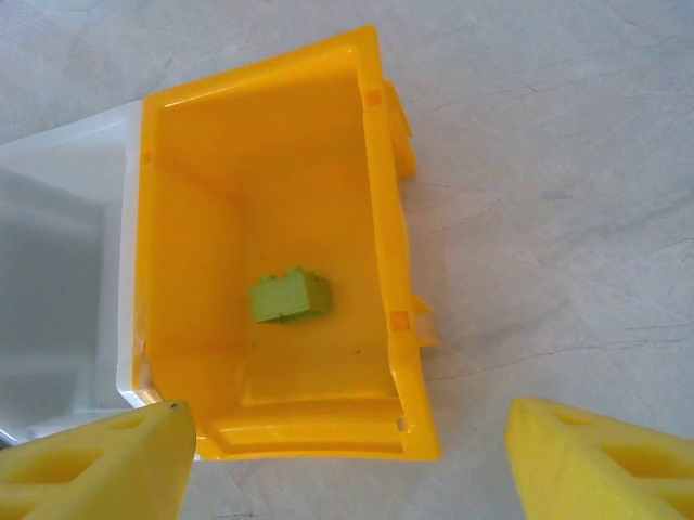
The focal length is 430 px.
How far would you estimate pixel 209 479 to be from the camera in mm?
246

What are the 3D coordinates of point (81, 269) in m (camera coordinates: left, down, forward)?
(0.178, 0.005, 0.290)

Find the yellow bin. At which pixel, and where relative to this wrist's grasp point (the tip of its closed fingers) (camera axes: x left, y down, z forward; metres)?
[271, 141], offset (0.042, -0.105, 0.153)

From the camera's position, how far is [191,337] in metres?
0.206

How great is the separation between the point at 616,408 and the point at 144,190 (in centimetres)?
23.6

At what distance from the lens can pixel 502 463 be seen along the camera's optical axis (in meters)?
0.197

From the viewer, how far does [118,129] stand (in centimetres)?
23.1

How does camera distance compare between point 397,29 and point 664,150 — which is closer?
point 664,150

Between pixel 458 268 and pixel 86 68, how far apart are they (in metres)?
0.346

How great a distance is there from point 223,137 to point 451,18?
150 millimetres

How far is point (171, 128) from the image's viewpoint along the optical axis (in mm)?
217

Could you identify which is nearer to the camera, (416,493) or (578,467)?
(578,467)

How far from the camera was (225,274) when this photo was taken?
24.0cm

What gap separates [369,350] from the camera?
22.6 centimetres

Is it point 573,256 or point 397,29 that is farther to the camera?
point 397,29

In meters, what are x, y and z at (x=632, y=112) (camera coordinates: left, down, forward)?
(-0.142, -0.073, 0.206)

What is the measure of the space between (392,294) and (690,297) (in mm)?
139

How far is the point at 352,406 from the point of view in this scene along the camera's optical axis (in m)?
0.200
